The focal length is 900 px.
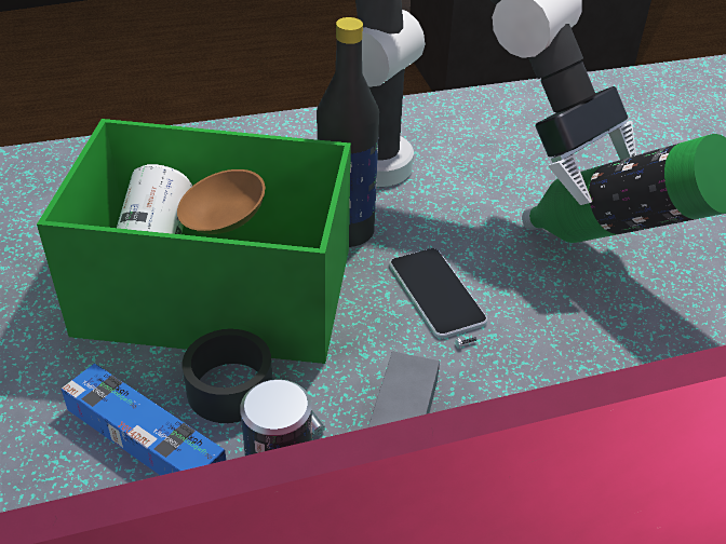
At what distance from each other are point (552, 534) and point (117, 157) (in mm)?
777

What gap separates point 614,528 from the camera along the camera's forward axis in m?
0.558

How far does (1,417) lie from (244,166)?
39.3cm

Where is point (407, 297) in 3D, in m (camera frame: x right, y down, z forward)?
(0.056, 0.032, 1.125)

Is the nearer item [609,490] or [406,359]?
[609,490]

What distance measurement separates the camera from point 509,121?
1.426 meters

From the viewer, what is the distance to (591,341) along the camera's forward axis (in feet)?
3.529

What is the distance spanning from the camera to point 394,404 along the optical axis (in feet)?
3.124

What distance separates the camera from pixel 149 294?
997 mm

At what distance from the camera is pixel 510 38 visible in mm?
1053

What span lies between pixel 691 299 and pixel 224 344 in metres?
0.590

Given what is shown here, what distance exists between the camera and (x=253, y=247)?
3.058 feet

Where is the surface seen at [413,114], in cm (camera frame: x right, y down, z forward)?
(8.0, -25.0, 143.1)

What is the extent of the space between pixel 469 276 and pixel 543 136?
20.8 cm

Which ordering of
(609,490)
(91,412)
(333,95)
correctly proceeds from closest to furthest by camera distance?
(609,490) → (91,412) → (333,95)

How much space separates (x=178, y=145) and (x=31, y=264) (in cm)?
24.7

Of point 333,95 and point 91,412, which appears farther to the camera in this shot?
point 333,95

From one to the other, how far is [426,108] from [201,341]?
62.9 centimetres

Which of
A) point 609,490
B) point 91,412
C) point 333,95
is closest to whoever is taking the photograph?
point 609,490

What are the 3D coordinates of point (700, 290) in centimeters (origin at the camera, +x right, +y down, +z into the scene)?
(43.7, 2.4, 114.6)

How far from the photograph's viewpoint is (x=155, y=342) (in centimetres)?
105.1

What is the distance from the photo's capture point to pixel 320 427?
0.959 metres
